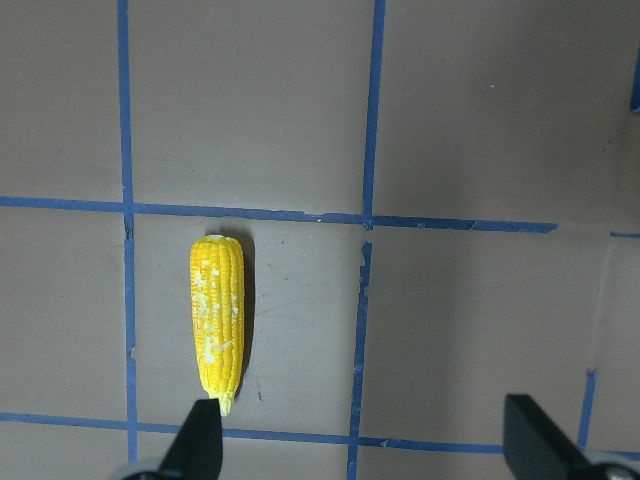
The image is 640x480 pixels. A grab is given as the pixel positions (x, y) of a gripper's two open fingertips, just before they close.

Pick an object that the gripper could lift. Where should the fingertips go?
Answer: [[189, 328], [255, 328]]

